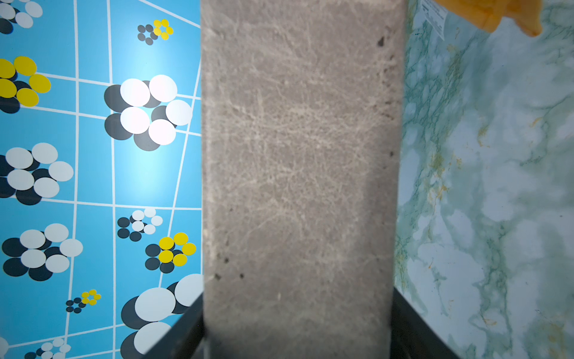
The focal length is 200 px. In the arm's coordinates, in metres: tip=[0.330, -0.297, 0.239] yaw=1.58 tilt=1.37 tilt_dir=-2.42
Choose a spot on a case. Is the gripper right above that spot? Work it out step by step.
Case: pixel (298, 155)
Where the gripper would land: (573, 267)
Gap right in the picture ≈ 0.049 m (as if seen from straight overhead; perspective puts the point's pixel left of the landing spot)
Gap up in the picture ≈ 0.039 m
Picture right, in the arm's axes = (cos(yaw), sin(yaw)) = (cos(1.58), sin(1.58)) = (-0.009, 1.000)
Picture up, in the arm's axes = (-sin(yaw), cos(yaw)) = (-1.000, -0.009)
Move = gap right × picture right + gap up × picture up = 0.049 × (-0.009, 1.000) + 0.039 × (-1.000, -0.009) = (-0.039, 0.049) m
Target = tip + move = (0.330, -0.297) + (-0.039, 0.049) = (0.291, -0.248) m
Length of the move = √((-0.039)² + 0.049²) = 0.063 m
Lined up (within 0.02 m)? 0.063 ≥ 0.02, so no
